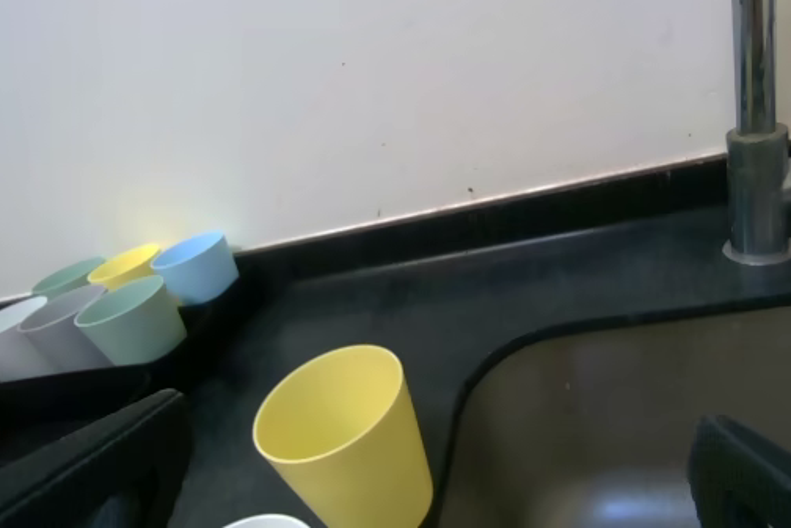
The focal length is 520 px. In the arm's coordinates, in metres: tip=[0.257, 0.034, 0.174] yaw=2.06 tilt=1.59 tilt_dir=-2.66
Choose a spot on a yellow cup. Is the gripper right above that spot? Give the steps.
Yellow cup: at (339, 425)
Where the gripper would land: below the image
Error right in the image ≈ -0.098 m
Error up in the image ≈ 0.137 m
Image right, in the arm's axes = (cos(yaw), sin(yaw)) = (cos(2.06), sin(2.06)) = (-0.470, 0.883)
Image up, in the arm's axes = (-sin(yaw), cos(yaw)) = (-0.883, -0.470)
Move = error right * image right + error up * image up = -0.098 * (-0.470, 0.883) + 0.137 * (-0.883, -0.470) = (-0.075, -0.151) m
New position = tip + move = (0.257, 0.034) + (-0.075, -0.151) = (0.182, -0.117) m
Length of the move = sqrt((-0.075)^2 + (-0.151)^2) = 0.169 m
Lined up (within 0.02 m)? 0.169 >= 0.02, so no
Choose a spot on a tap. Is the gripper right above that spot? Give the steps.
Tap: at (757, 135)
Where the gripper would land: below the image
Error right in the image ≈ 0.197 m
Error up in the image ≈ 0.279 m
Image right, in the arm's axes = (cos(yaw), sin(yaw)) = (cos(2.06), sin(2.06)) = (-0.470, 0.883)
Image up, in the arm's axes = (-sin(yaw), cos(yaw)) = (-0.883, -0.470)
Move = error right * image right + error up * image up = 0.197 * (-0.470, 0.883) + 0.279 * (-0.883, -0.470) = (-0.339, 0.043) m
New position = tip + move = (0.257, 0.034) + (-0.339, 0.043) = (-0.082, 0.077) m
Length of the move = sqrt((-0.339)^2 + 0.043^2) = 0.342 m
Lined up (within 0.02 m)? 0.342 >= 0.02, so no
